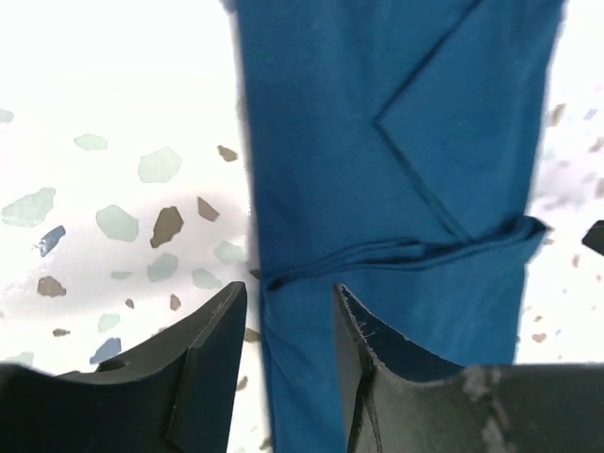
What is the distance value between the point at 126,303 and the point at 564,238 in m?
0.36

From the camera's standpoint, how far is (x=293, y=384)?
0.22m

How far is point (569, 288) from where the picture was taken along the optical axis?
14.25 inches

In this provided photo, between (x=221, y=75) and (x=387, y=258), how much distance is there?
0.454 feet

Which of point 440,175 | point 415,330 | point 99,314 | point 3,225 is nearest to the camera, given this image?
point 3,225

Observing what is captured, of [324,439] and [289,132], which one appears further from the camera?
[324,439]

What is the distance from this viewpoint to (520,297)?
29.6cm

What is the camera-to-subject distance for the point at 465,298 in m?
0.27

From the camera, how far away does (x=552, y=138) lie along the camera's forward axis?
0.922 feet

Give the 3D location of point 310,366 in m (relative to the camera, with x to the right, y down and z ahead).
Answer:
(0.002, 0.082, 0.220)

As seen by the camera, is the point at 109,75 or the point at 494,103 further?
the point at 494,103

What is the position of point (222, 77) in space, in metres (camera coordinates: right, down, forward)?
(-0.038, -0.067, 0.161)

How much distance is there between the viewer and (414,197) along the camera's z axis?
22.7 cm

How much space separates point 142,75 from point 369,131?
11.5 cm

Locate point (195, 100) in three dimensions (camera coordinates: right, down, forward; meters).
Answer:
(-0.049, -0.056, 0.158)

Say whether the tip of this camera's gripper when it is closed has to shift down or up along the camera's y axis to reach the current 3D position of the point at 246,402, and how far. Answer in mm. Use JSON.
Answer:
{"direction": "down", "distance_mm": 78}

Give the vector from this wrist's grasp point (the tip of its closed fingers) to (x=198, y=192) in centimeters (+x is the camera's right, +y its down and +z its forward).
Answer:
(-4.2, -4.2, 2.2)

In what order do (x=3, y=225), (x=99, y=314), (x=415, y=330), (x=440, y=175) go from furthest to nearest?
(x=415, y=330), (x=440, y=175), (x=99, y=314), (x=3, y=225)

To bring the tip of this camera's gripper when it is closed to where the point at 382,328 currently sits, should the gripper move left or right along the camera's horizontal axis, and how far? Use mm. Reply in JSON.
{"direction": "right", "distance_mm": 28}

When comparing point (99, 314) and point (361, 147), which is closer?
point (99, 314)

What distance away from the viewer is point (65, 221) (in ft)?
0.49

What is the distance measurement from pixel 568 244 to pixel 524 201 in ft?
0.34

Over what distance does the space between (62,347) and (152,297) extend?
0.139ft

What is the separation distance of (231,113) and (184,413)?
13.1 cm

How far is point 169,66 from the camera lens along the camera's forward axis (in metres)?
0.15

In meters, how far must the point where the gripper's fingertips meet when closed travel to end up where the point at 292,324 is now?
0.06

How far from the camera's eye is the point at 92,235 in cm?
15.4
